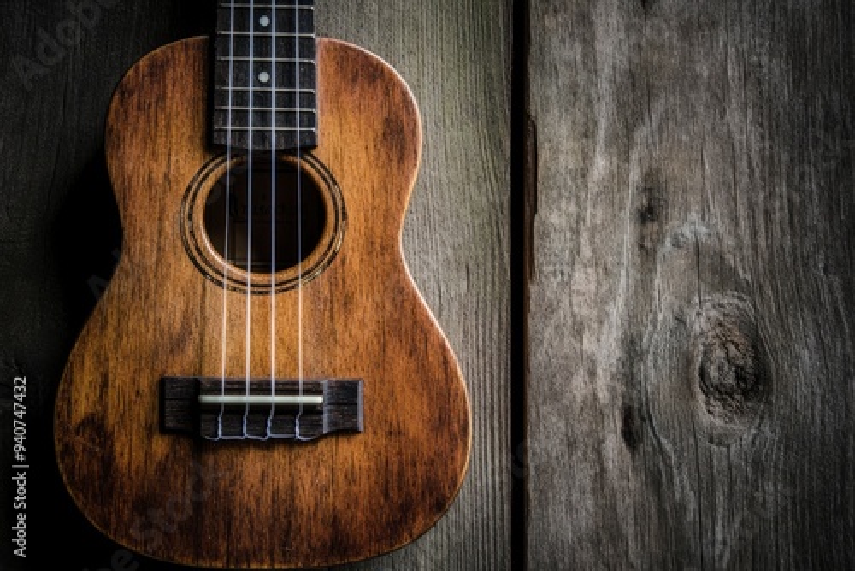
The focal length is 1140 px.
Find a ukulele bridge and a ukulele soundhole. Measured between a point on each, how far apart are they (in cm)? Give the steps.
Ukulele bridge: pixel (260, 407), depth ≈ 47.9 cm
Ukulele soundhole: pixel (262, 221), depth ≈ 52.0 cm
Offset across the image ≈ 8.1 cm
Depth offset = 52.0 - 47.9 = 4.1 cm
Total distance = √(offset across the image² + depth offset²) = √(8.1² + 4.1²) = 9.1 cm
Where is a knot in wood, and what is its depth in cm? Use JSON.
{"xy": [729, 359], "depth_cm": 56.4}
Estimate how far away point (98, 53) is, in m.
0.553
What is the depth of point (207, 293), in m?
0.485
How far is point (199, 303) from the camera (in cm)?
48.4
